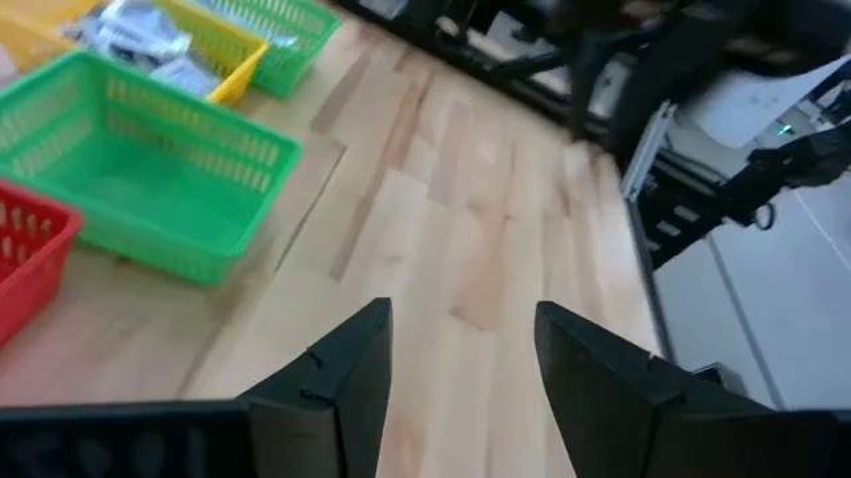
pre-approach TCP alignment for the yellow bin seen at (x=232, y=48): 0.182 meters left; 0.088 meters up
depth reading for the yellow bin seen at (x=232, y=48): 0.369 meters
